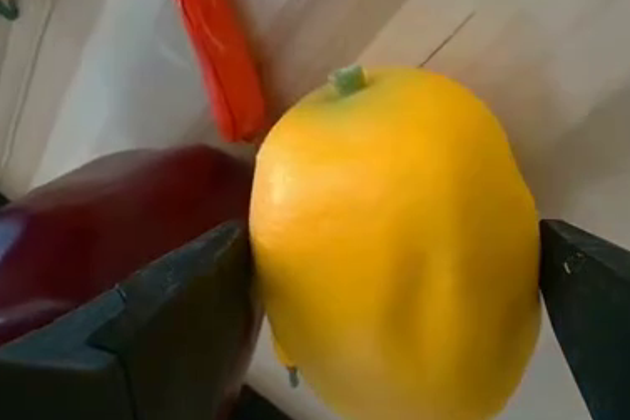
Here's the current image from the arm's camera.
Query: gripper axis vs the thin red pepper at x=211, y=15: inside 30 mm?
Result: no
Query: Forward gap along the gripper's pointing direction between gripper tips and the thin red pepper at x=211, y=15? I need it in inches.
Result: about 1.0 in
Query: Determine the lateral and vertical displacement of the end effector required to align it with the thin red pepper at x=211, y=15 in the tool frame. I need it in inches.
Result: left 1.6 in, then up 1.7 in
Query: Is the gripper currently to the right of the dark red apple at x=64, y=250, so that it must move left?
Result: yes
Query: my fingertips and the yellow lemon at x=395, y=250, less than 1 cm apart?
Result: no
